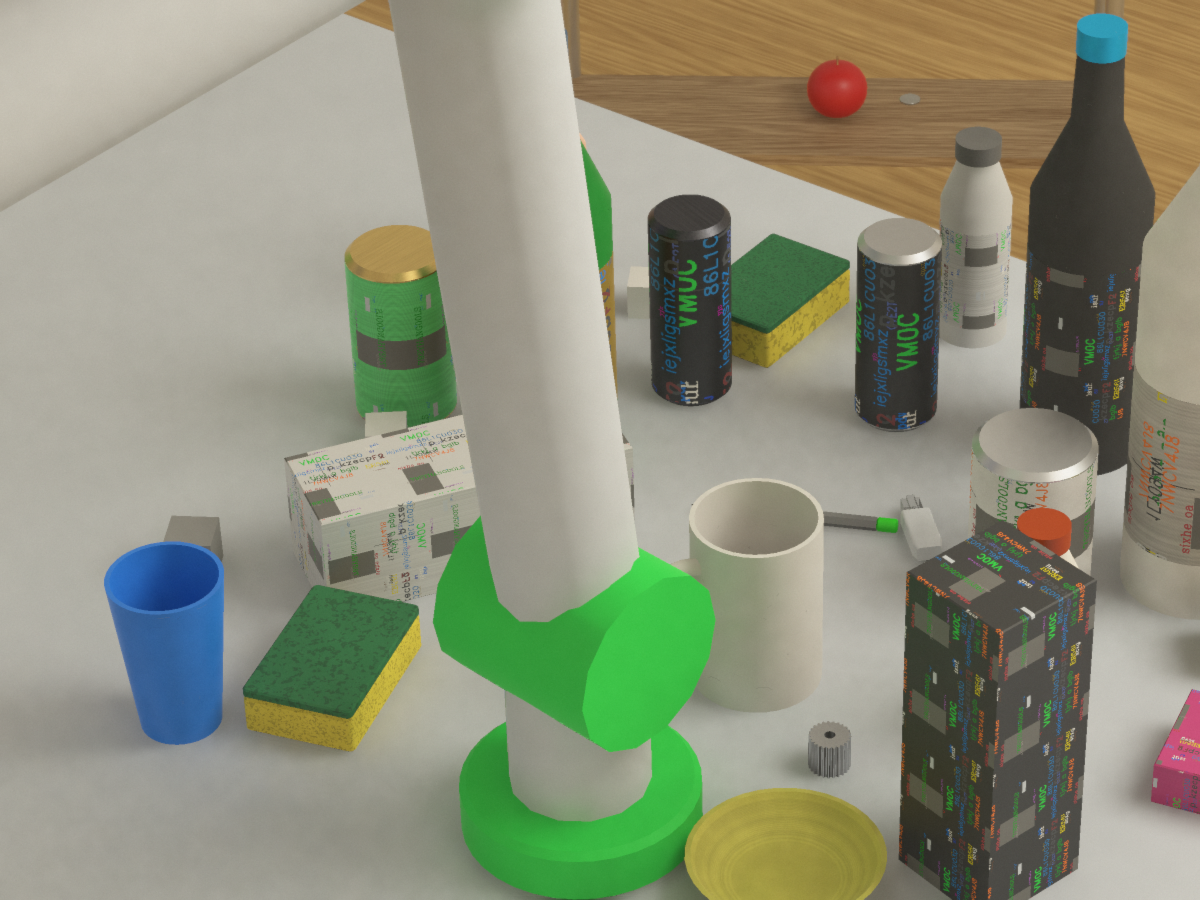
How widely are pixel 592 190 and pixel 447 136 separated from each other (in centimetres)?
50.1

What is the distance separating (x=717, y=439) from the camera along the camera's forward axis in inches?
90.45

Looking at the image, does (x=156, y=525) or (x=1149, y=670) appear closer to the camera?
(x=1149, y=670)

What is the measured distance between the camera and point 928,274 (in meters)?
2.231

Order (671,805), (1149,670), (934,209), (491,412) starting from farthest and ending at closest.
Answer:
1. (934,209)
2. (1149,670)
3. (671,805)
4. (491,412)

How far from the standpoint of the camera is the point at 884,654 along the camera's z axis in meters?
2.113

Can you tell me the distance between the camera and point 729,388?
2.336 meters

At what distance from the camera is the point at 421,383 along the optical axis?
2290 mm

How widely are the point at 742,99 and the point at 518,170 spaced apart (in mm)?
2282

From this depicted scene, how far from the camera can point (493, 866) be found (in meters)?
1.954

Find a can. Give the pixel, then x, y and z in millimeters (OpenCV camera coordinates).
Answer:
[690, 299], at (58, -96, 2276)

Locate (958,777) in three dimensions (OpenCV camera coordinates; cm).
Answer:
(18.9, 17.3, 188.6)

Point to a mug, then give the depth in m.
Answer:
[760, 592], 2.022 m

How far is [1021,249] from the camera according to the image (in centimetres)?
419.2

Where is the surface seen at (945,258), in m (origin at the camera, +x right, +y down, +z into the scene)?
(0.227, -0.126, 2.347)

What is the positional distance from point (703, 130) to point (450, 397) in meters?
1.613

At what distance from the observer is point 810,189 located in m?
2.546

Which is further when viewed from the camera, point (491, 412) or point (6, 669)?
point (6, 669)

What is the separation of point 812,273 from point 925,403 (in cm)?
15.2
